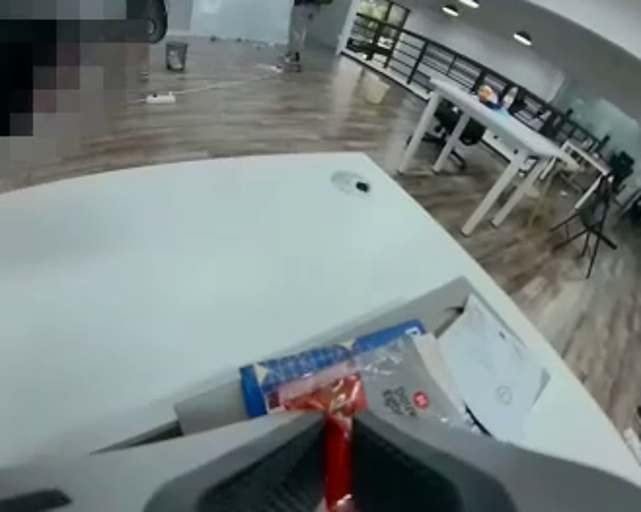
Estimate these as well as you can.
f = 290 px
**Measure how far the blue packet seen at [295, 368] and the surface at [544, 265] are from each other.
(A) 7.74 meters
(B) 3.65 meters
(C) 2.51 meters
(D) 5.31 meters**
C

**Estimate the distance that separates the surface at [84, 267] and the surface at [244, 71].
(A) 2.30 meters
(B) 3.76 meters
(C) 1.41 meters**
B

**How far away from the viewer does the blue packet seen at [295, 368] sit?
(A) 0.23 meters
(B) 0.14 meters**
B

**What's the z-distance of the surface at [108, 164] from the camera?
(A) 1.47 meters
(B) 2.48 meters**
A

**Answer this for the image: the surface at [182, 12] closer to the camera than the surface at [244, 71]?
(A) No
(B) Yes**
A

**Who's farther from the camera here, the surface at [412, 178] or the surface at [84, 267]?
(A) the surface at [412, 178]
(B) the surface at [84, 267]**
A

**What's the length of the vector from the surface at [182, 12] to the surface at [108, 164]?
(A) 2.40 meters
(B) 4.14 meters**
B

